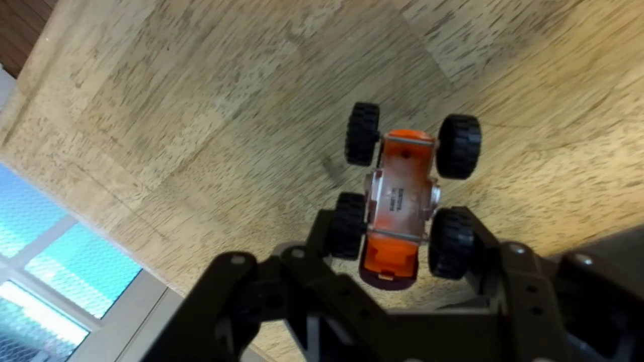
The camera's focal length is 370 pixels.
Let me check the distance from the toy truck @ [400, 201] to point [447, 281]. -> 13.5 centimeters
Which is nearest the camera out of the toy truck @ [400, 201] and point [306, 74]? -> the toy truck @ [400, 201]
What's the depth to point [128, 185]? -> 26.8 centimeters
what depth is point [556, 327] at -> 8.1 centimeters
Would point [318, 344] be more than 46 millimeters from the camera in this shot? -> yep
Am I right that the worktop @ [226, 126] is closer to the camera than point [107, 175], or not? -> yep
